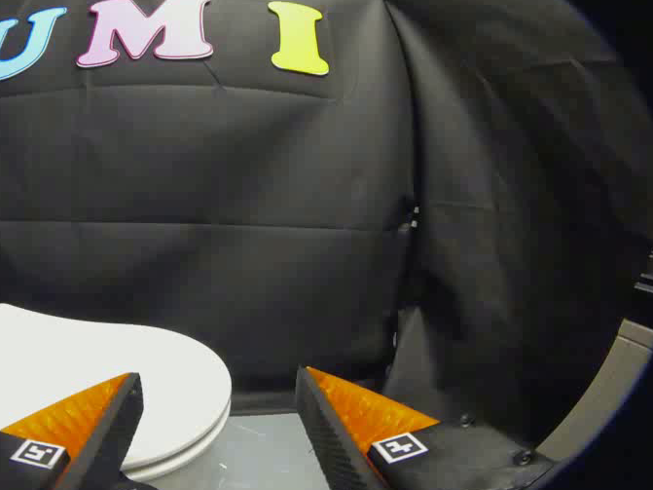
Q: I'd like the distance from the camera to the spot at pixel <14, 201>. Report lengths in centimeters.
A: I'd estimate 46.3 centimeters.
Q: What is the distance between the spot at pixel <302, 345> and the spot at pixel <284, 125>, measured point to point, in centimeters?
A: Just about 65.2 centimeters.
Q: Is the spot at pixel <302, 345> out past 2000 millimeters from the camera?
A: No.
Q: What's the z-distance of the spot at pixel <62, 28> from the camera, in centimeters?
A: It's about 44.0 centimeters away.
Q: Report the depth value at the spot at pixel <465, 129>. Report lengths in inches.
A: Estimated at 29.7 inches.
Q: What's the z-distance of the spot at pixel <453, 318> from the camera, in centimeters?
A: 80.0 centimeters or so.
